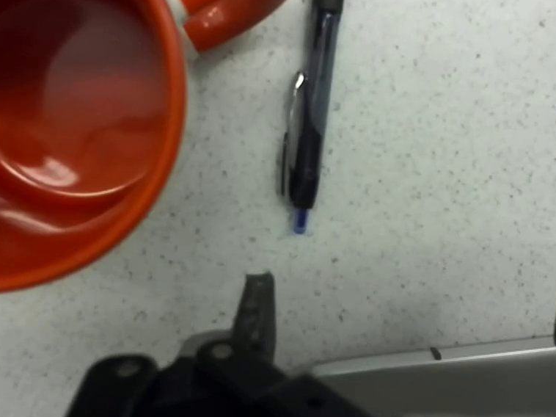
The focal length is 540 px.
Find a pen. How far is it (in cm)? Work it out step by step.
Pixel: (303, 144)
Edges: (293, 94), (328, 99)
Apparent size = √((328 − 293)² + (99 − 94)²) = 35 px
Actual size ≈ 1.4 cm
Depth = focal length × actual size / apparent size = 540 × 1.4 / 35 = 21.6 cm
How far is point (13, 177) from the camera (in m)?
0.179
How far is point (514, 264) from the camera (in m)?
0.232
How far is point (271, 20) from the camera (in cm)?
19.7
